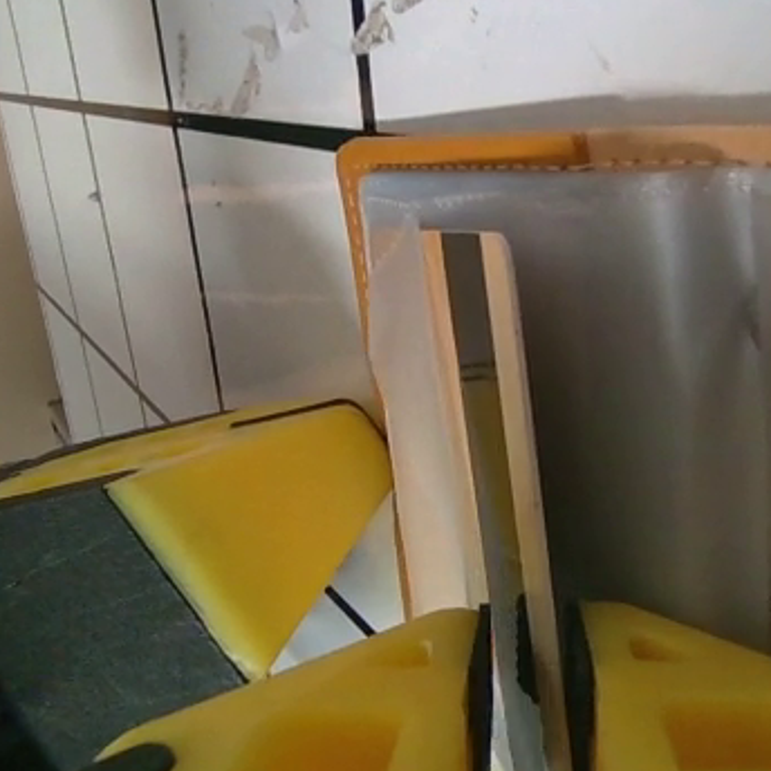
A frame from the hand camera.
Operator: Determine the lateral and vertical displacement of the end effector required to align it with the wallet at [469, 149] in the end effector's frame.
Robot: Left 0.3 inches and up 1.7 inches.
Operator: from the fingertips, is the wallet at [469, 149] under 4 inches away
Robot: Yes.
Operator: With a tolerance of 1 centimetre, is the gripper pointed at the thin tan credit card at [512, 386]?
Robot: No.
